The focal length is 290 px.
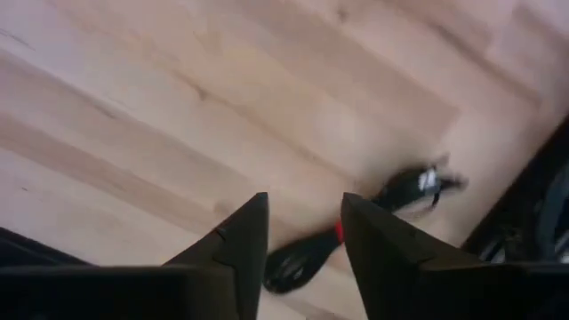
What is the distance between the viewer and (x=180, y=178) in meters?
0.243

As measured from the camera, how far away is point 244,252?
0.064 m

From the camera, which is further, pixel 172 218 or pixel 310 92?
pixel 172 218

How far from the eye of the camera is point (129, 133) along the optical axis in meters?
0.230

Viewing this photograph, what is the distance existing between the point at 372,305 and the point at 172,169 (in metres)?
0.200

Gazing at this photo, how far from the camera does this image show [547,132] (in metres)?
0.246

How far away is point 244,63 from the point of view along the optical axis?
21.9cm

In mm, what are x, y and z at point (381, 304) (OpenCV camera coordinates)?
(26, 39, 77)

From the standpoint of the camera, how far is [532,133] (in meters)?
0.246

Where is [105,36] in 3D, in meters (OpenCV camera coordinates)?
(-0.130, -0.089, 0.209)

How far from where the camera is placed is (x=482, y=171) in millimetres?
254

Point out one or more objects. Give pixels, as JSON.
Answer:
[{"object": "red band", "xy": [339, 231]}]

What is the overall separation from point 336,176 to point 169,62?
0.530 ft

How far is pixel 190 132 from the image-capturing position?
0.764 ft

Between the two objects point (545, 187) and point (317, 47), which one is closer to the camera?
point (317, 47)

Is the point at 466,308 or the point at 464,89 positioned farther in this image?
the point at 464,89

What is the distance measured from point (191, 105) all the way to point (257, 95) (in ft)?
0.171

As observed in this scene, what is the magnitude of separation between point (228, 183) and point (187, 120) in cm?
6.2
